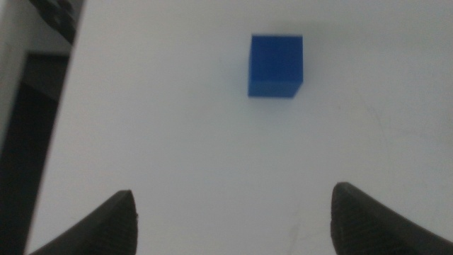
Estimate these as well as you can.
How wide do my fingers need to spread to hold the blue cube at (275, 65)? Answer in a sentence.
The width across the blue cube at (275, 65) works out to 49 mm.

